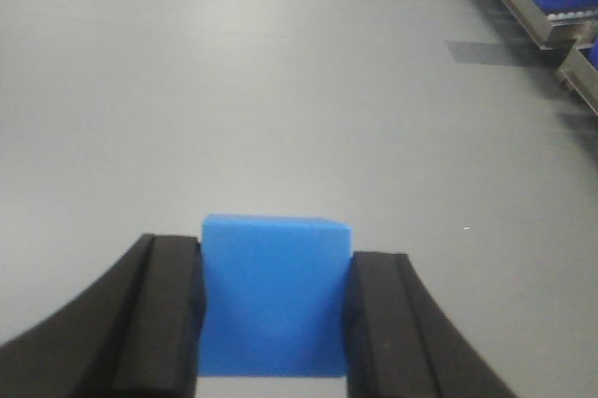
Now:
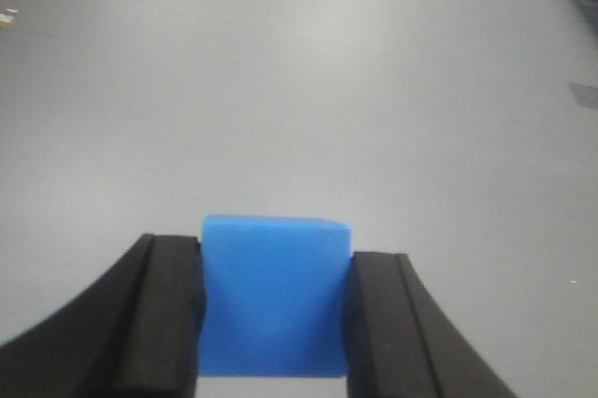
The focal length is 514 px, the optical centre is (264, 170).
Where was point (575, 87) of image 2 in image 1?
[452, 45]
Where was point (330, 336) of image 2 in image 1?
moved
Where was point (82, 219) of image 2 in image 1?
out of view
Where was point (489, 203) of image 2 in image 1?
[390, 165]
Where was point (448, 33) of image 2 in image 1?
[333, 7]
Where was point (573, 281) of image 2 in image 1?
[472, 224]
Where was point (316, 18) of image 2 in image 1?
[204, 5]
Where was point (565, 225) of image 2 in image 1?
[459, 174]
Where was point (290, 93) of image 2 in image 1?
[189, 86]
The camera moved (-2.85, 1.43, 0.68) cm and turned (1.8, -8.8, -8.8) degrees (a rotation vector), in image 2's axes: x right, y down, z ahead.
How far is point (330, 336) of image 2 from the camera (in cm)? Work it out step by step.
In image 1: it moved, so can't triangulate
Estimated depth ≈ 12.3 cm
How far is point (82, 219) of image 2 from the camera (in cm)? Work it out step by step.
In image 1: out of view, so can't triangulate
Estimated depth ≈ 119.5 cm
